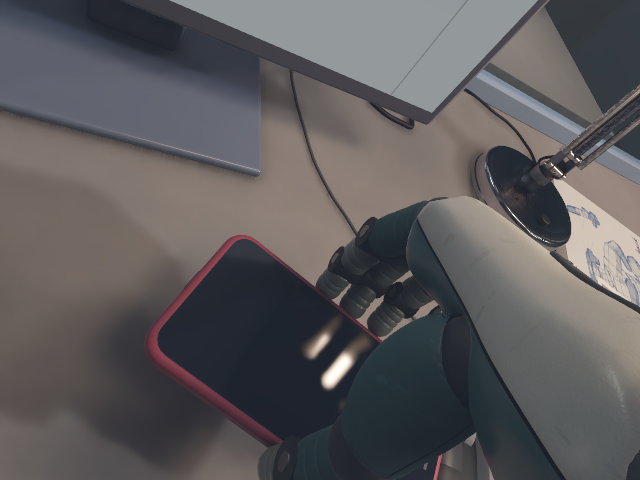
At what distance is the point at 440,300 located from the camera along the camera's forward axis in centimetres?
11.0

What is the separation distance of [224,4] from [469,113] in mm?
425

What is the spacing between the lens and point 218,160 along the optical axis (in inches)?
11.97

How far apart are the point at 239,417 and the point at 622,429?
0.132 m

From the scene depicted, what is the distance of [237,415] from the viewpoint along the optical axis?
6.30 inches

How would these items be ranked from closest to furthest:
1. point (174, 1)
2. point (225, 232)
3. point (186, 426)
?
point (186, 426), point (174, 1), point (225, 232)

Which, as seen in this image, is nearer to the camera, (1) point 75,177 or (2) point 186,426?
(2) point 186,426

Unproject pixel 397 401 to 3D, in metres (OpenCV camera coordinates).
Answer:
(0.018, 0.038, 0.097)

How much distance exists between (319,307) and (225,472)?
0.344ft

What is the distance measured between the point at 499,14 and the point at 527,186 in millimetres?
268

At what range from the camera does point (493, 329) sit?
3.30 inches

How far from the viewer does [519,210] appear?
0.457 m

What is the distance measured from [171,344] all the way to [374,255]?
3.61 inches

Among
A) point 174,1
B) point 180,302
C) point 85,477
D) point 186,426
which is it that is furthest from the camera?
point 174,1

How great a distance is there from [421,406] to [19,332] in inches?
8.00

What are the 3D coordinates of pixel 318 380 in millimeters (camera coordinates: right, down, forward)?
(-1, 63, 183)

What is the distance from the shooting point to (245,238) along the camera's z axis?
0.651ft

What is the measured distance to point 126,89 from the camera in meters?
0.291

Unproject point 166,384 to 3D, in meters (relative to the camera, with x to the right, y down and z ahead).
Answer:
(-0.084, 0.079, 0.224)

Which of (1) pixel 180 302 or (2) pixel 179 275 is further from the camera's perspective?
(2) pixel 179 275

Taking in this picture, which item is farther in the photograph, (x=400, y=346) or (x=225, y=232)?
(x=225, y=232)

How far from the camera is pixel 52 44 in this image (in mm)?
278

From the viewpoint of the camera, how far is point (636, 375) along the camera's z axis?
2.53 inches
